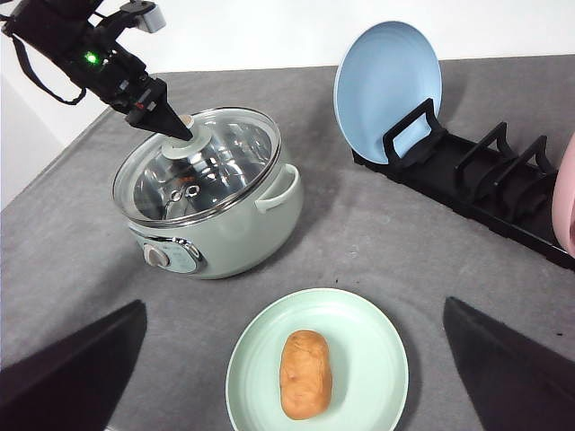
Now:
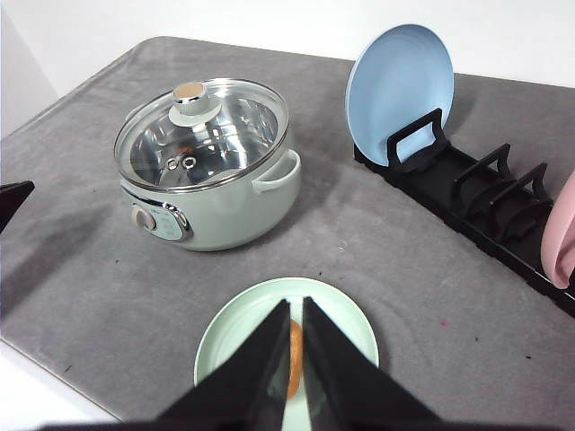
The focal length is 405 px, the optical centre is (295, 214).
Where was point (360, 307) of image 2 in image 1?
[381, 309]
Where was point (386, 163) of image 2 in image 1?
[386, 161]
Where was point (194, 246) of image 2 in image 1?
[209, 275]
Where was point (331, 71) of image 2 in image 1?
[318, 79]
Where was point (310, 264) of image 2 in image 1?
[325, 273]
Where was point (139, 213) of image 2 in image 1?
[151, 251]
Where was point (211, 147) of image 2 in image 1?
[211, 175]
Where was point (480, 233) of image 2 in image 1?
[490, 216]
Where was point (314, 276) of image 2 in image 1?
[331, 284]
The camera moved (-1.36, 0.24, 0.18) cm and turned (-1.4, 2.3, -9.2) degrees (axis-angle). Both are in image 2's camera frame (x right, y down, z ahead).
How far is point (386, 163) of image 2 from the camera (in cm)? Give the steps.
In image 1: (386, 161)
Lens distortion: small
With the camera's turn undone = (386, 161) rotated by (1.4, -2.3, 9.2) degrees = (377, 165)
Parallax in x = 377 - 386 = -9 px, too small to triangulate
Estimated depth ~ 61.6 cm
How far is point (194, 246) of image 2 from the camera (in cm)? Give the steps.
In image 1: (209, 275)
Lens distortion: small
With the camera's turn undone = (209, 275) rotated by (1.4, -2.3, 9.2) degrees = (184, 250)
Parallax in x = 184 - 194 = -10 px
Pixels from centre = 184 - 295 = -111 px
Depth = (focal length * move right - pixels from centre * move ahead) / parallax = (405 * (-1.36) - (-111) * 0.18) / (-10) = (-550.8 - (-19.98)) / (-10) = -530.82 / (-10) = 53.1 cm
